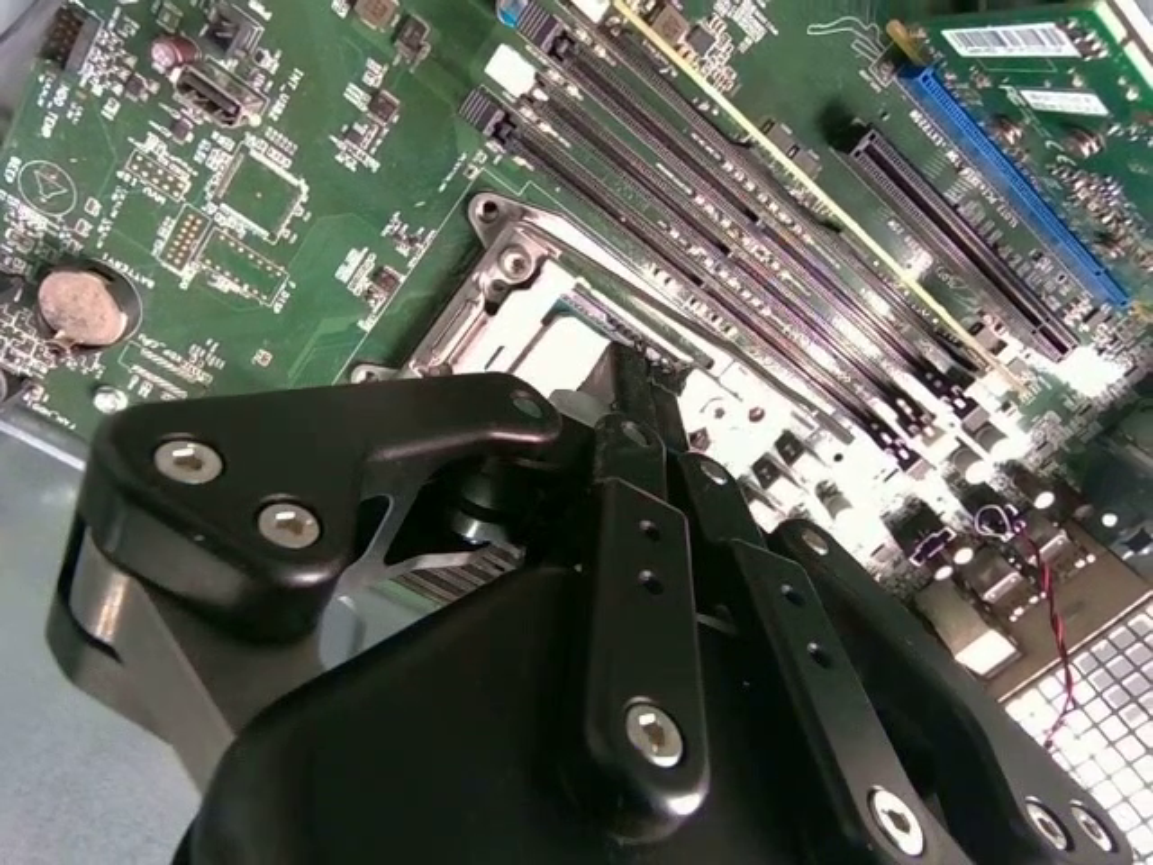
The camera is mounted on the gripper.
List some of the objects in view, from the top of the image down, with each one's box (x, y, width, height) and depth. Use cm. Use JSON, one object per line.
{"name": "green computer motherboard", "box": [0, 0, 1153, 519], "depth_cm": 18.6}
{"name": "white metal grille", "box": [1005, 604, 148, 261], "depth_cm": 19.4}

